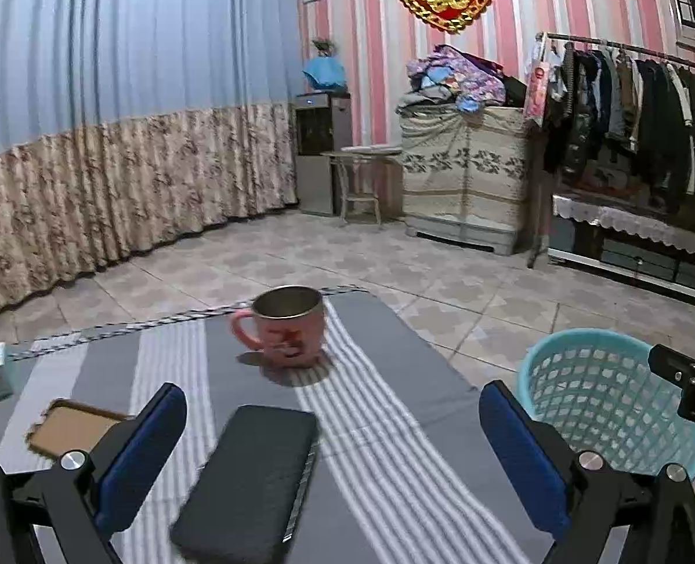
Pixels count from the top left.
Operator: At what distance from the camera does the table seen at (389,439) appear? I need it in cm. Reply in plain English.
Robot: Close to 28.1 centimetres.
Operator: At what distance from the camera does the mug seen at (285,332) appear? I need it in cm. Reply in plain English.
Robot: That's 34.3 centimetres.
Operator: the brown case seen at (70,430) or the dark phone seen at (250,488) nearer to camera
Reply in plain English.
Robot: Should be the dark phone.
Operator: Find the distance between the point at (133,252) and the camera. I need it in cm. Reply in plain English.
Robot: Close to 224.6 centimetres.
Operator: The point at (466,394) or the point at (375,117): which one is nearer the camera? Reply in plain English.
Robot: the point at (466,394)
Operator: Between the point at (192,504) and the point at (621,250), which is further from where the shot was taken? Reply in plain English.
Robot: The point at (621,250) is farther.
